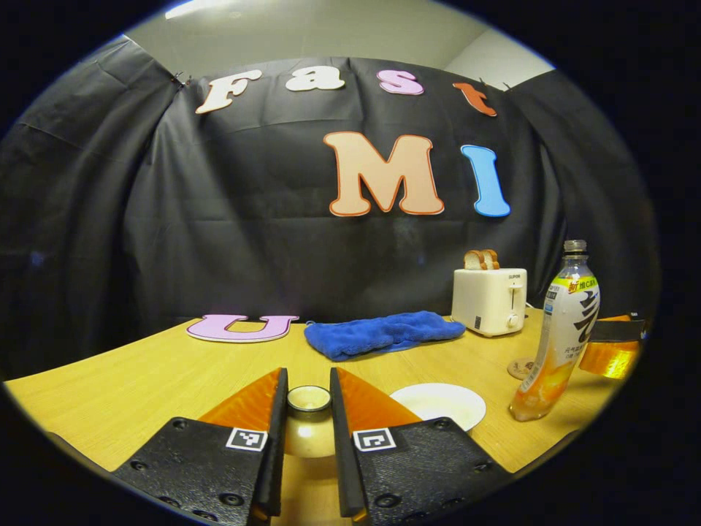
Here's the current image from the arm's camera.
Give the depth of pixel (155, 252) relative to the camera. 63.0 cm
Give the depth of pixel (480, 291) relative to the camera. 54.5 cm
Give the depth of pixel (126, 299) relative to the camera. 56.3 cm
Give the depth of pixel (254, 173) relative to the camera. 73.7 cm
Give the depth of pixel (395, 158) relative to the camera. 73.6 cm
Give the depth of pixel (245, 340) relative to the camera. 48.9 cm
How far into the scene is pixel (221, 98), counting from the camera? 72.0 cm
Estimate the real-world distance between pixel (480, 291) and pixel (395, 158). 55.9 cm
